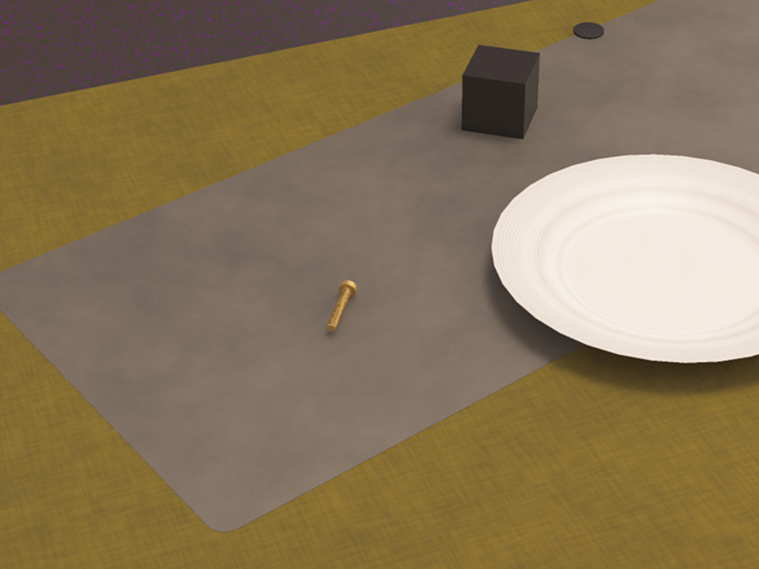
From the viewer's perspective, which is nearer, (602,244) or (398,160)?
(602,244)

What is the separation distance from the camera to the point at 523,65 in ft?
3.349

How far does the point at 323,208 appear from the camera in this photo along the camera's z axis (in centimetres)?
97.2

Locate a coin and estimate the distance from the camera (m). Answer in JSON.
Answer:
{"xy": [588, 30], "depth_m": 1.131}

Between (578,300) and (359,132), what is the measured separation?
8.42 inches

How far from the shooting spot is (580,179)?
0.964m

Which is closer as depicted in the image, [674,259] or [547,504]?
[547,504]

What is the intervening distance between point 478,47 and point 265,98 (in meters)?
0.140

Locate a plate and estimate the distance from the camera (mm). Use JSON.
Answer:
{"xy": [639, 256], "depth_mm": 923}

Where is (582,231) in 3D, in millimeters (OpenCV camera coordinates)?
(113, -29, 941)

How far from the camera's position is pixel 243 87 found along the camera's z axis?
1.083 metres

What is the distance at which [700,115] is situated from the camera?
1046mm

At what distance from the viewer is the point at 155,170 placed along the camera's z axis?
100.7 cm

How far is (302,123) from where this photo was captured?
41.21 inches

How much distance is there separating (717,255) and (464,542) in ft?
0.837

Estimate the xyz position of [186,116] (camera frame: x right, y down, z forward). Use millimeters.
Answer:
(-120, -105, 1056)

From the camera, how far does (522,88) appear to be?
1.006m

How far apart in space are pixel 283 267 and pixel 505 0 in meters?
0.654

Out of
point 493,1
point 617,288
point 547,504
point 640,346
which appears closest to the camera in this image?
point 547,504
